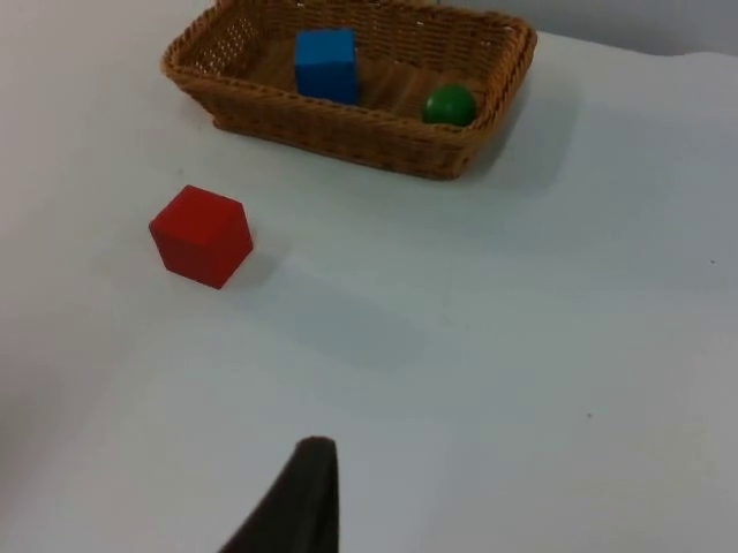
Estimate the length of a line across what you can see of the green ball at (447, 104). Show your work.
Actual span: about 4.3 cm
Edge pixels: (425, 102), (478, 108)
Span in the image = sqrt((478 - 425)^2 + (108 - 102)^2) = 53 px
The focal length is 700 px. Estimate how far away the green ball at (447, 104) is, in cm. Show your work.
Distance = focal length * actual span / span in the image = 700 * 4.3 / 53 = 56.8 cm
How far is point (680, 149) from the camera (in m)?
0.600
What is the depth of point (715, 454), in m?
0.423
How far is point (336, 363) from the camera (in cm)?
47.6
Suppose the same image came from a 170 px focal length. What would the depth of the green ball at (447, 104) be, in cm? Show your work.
Distance = focal length * actual span / span in the image = 170 * 4.3 / 53 = 13.8 cm
